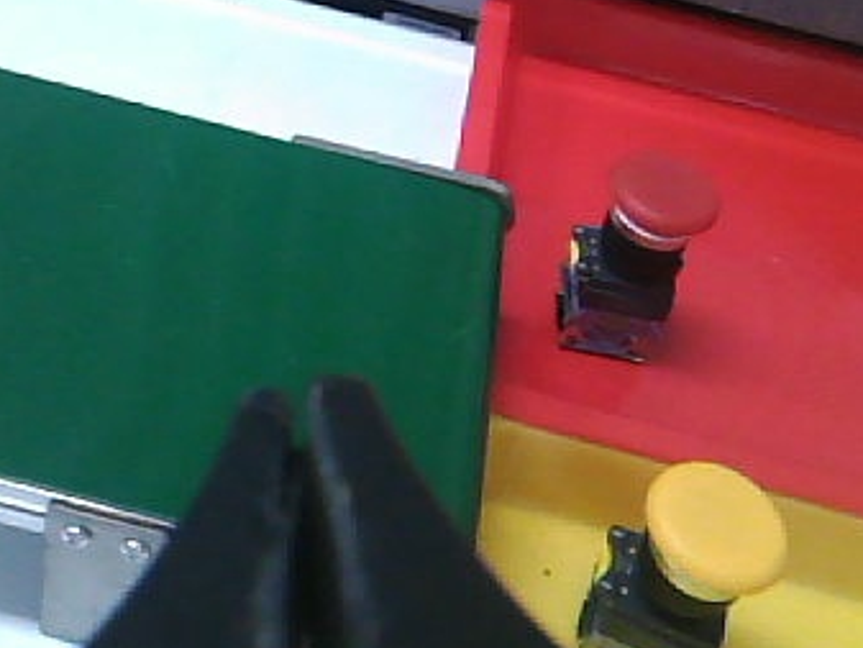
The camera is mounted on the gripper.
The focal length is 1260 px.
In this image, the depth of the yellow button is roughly 13 inches.
